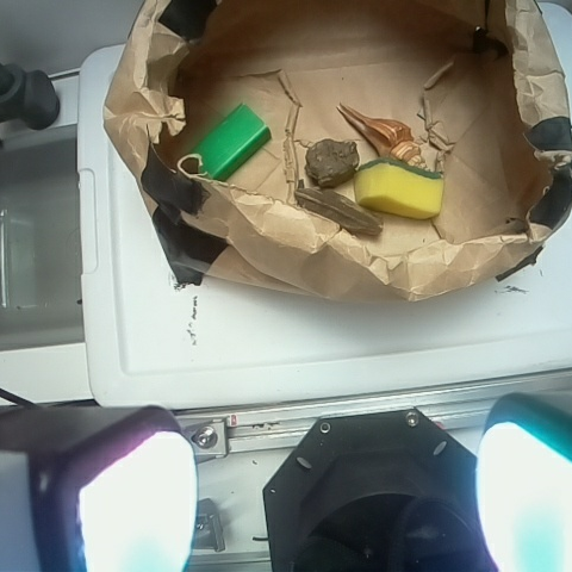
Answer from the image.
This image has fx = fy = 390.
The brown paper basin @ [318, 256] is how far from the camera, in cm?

Around 18.5 cm.

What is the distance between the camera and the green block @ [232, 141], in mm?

Around 284 mm.

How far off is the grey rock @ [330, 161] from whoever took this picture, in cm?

Around 27.5 cm.

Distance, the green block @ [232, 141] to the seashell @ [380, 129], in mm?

Around 107 mm.

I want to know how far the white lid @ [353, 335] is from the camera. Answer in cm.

Around 28.8 cm.

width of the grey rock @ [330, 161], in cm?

Around 3.8 cm.

